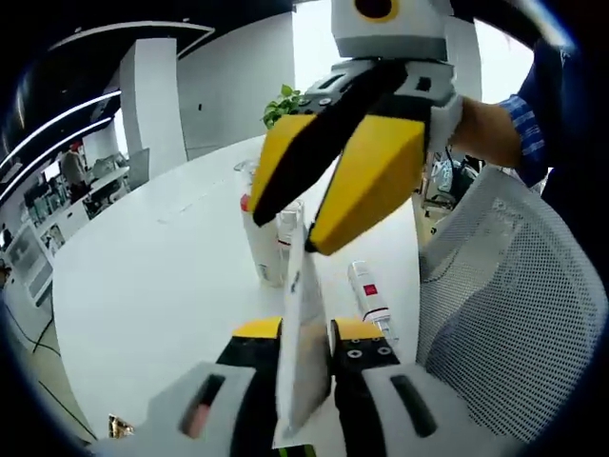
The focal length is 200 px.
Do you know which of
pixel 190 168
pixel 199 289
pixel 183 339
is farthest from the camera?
pixel 190 168

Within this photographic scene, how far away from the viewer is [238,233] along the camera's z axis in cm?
37.8

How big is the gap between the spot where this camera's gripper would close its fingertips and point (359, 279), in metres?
0.13

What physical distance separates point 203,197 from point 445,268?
0.62 meters

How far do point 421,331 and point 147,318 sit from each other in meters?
0.38

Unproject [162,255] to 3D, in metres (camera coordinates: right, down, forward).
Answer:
(-0.292, 0.053, 0.323)

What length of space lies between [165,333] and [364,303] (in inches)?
10.30

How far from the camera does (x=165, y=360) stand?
0.16 m

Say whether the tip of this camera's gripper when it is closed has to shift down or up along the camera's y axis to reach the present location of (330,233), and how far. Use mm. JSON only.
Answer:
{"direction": "up", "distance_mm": 49}

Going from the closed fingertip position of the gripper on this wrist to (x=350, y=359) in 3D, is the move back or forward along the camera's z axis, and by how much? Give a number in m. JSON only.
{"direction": "back", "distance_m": 0.055}

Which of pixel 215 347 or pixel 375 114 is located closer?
pixel 375 114

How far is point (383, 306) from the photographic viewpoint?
0.20m

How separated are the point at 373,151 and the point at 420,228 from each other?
6.444 feet

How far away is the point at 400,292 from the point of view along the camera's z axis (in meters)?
0.25

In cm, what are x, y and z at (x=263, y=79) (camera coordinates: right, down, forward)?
(-62.4, -207.6, 218.0)

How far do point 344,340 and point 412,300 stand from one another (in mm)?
199

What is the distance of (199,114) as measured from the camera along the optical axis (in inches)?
106.95

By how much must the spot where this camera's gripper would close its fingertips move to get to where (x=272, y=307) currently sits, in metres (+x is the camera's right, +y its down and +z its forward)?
(-0.042, 0.049, 0.115)

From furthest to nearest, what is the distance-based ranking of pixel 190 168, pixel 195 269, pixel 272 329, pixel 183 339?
pixel 190 168 > pixel 195 269 > pixel 183 339 > pixel 272 329

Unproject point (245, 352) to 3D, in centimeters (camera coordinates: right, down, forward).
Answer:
(-2.7, 5.3, 7.1)

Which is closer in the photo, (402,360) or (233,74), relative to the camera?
(402,360)

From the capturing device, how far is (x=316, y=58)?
1841mm

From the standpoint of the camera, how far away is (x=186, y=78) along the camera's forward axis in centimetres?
237.9

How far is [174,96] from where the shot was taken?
6.481 ft

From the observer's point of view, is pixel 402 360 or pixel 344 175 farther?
pixel 402 360

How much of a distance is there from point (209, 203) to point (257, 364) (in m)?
0.52

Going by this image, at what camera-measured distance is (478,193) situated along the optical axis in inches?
8.28
